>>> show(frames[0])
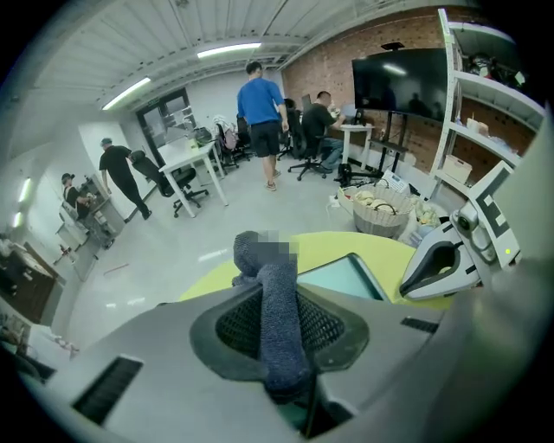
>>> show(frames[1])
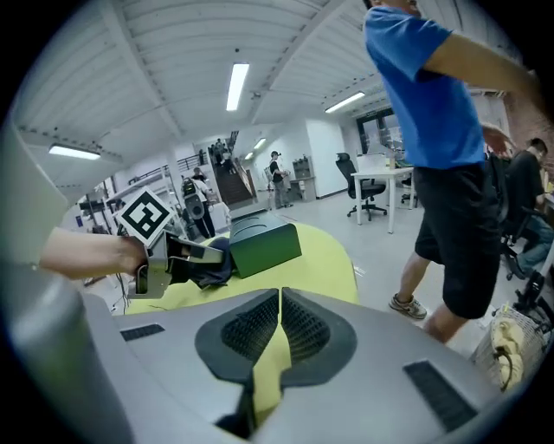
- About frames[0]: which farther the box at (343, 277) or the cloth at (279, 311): box
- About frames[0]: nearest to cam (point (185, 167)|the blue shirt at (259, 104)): blue shirt at (259, 104)
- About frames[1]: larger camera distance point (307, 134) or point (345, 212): point (307, 134)
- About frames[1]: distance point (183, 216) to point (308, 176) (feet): 12.3
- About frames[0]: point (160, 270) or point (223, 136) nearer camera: point (160, 270)
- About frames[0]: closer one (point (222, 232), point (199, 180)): point (222, 232)
